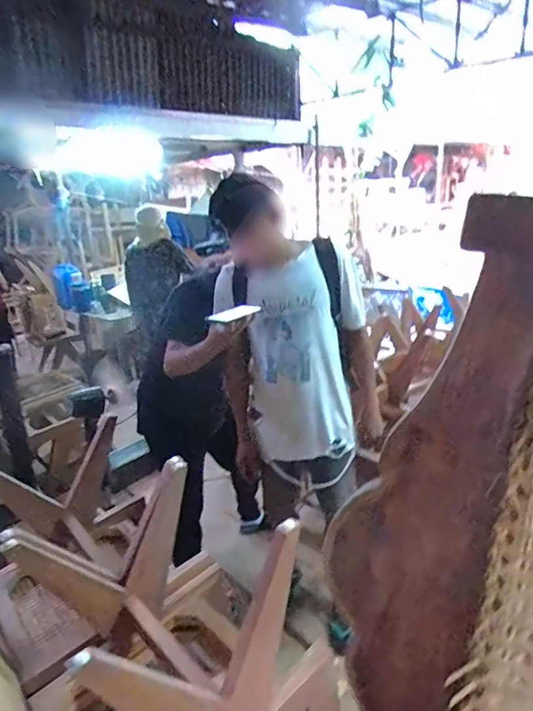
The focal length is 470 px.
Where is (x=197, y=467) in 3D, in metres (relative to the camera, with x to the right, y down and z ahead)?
(-0.282, 0.458, 1.914)

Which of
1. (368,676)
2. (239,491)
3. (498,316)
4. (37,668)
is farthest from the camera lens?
(239,491)

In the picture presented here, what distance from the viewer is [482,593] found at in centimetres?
34.6

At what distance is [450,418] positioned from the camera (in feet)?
1.155

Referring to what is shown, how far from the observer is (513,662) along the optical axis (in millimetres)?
340

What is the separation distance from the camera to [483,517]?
34.4cm

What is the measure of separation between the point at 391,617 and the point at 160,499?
992mm

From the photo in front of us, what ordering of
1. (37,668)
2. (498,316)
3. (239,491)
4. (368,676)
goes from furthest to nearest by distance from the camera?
(239,491)
(37,668)
(368,676)
(498,316)

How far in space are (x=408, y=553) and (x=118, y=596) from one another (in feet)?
3.645

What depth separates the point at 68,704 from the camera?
1110 millimetres

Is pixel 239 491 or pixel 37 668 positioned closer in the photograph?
pixel 37 668

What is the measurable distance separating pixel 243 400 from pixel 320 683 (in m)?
0.936

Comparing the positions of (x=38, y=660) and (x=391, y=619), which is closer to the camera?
(x=391, y=619)

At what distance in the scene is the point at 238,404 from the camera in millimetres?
1775

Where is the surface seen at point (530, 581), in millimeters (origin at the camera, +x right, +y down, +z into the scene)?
(188, 161, 336)

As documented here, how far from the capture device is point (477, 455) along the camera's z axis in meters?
0.345

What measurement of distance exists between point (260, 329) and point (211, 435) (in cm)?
58.9

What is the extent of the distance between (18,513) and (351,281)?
4.990 ft

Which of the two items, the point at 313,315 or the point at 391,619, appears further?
the point at 313,315

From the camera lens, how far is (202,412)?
185.3 centimetres

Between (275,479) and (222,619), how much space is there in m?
0.879

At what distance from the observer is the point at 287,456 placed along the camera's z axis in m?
1.522

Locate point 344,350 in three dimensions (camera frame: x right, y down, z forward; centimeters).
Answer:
(23.9, -1.5, 144.8)
